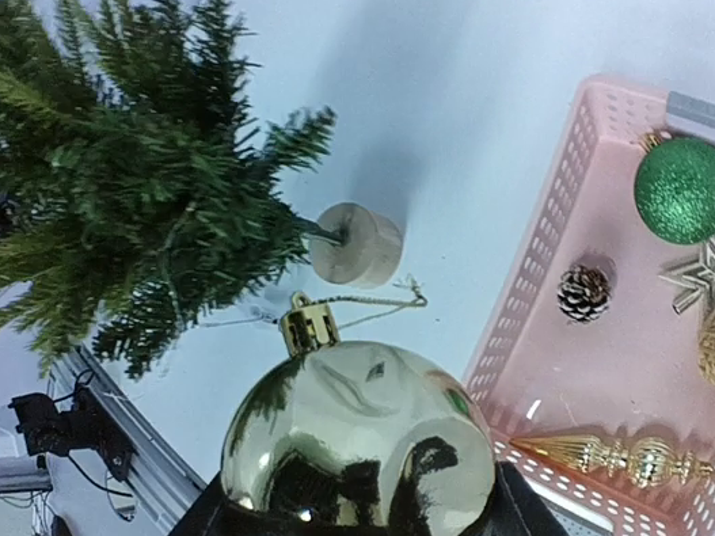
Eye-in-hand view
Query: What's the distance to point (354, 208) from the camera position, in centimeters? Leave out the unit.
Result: 41.3
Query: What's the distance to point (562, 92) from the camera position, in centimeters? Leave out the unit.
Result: 37.3
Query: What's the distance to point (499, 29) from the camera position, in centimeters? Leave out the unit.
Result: 41.2
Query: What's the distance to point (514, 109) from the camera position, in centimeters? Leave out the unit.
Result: 39.5
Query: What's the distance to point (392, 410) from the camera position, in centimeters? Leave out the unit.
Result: 8.0
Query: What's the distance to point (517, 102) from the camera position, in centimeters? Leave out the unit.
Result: 39.5
